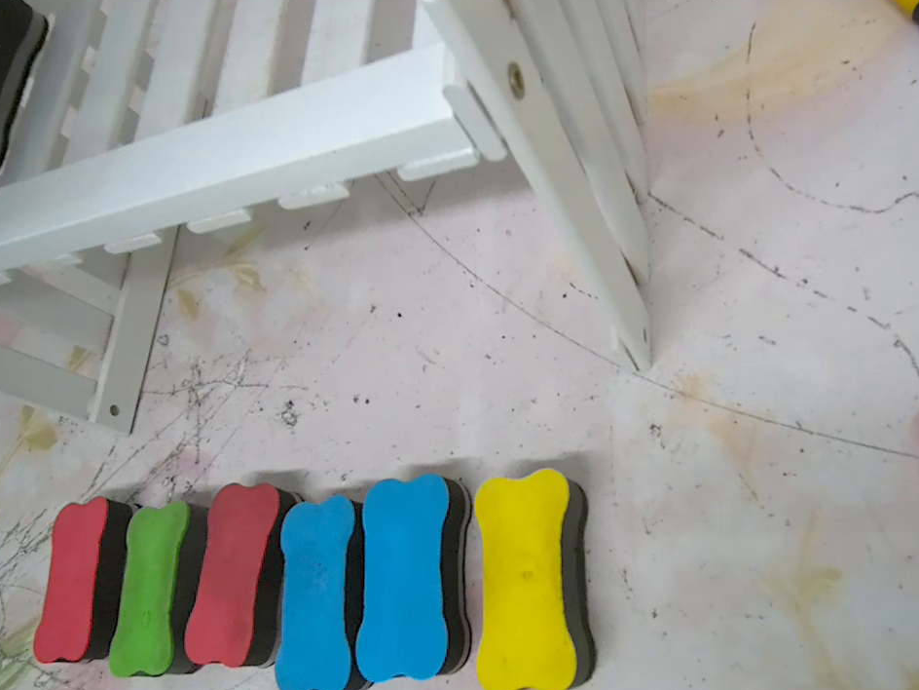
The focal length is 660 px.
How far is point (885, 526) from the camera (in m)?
0.209
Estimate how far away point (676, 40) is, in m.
0.296
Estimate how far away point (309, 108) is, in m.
0.148
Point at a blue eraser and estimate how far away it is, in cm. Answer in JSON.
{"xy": [414, 632], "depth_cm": 23.9}
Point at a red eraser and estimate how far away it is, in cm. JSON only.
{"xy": [233, 632], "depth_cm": 26.9}
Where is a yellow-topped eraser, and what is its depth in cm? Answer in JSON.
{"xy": [531, 514], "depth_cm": 23.3}
